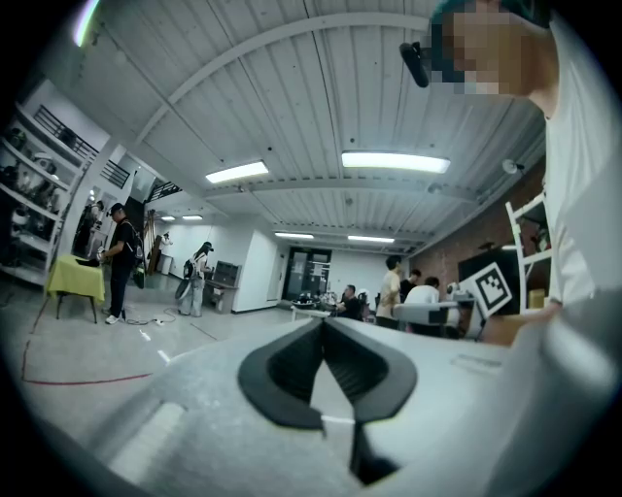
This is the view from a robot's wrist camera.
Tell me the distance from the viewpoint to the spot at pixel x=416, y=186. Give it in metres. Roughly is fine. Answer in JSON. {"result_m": 2.14}
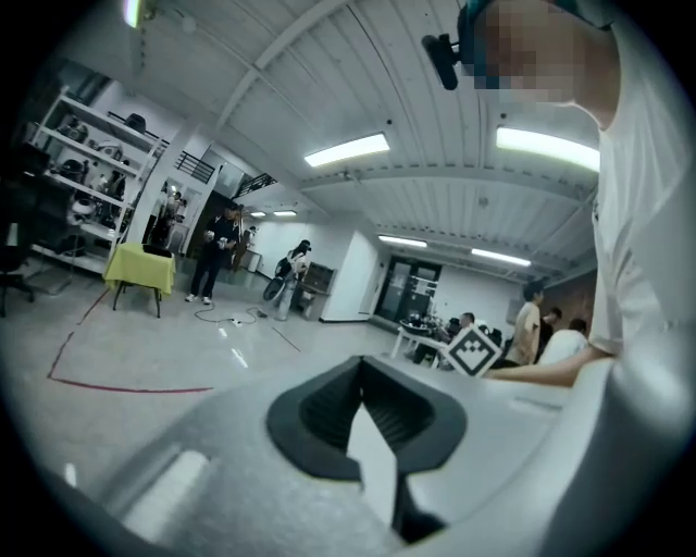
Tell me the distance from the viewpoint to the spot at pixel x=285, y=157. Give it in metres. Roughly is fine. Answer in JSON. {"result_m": 2.65}
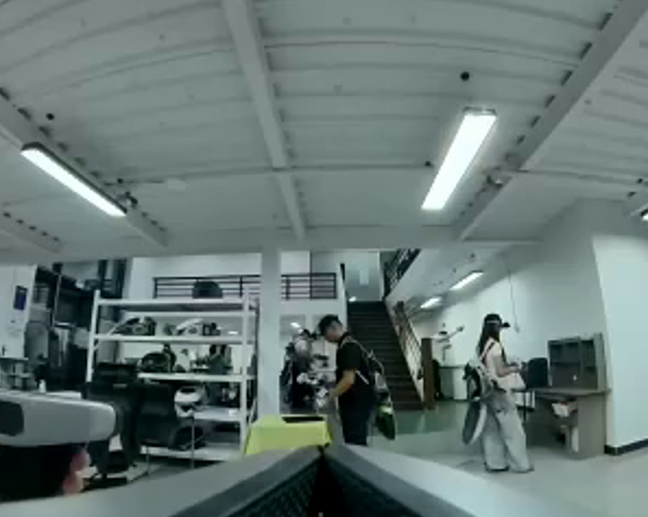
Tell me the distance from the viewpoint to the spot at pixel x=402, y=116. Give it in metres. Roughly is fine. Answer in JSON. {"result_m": 2.53}
